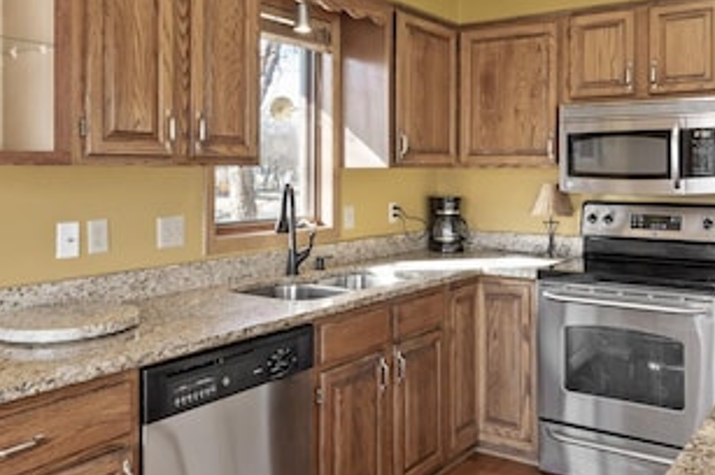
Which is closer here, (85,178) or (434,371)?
(85,178)

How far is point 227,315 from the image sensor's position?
240 centimetres

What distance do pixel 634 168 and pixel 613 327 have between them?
779 millimetres

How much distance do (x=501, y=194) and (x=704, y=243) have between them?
120cm

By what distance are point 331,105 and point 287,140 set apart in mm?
302

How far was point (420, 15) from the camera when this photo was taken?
368cm

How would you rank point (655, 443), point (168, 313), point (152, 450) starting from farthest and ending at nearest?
point (655, 443), point (168, 313), point (152, 450)

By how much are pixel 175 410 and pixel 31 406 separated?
0.41 meters

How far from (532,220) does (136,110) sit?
2.40m

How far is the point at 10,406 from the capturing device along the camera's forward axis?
68.5 inches

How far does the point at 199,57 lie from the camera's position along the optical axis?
249 cm

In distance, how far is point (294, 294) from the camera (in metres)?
3.03

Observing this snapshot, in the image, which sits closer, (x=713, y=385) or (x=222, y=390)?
(x=222, y=390)

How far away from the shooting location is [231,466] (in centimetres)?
226

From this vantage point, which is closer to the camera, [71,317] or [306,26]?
[71,317]

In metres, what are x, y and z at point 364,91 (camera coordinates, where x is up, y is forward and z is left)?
(0.74, 3.56, -0.05)

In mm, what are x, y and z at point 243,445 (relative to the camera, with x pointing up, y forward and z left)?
(-627, 2289, 334)

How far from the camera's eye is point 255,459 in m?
2.33

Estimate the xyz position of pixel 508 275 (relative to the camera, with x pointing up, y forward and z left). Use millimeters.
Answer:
(-176, 3310, -722)

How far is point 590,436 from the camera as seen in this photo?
10.2ft

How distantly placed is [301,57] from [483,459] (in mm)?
2148

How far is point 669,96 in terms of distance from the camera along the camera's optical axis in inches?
126

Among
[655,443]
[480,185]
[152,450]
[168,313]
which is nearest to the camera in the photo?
[152,450]
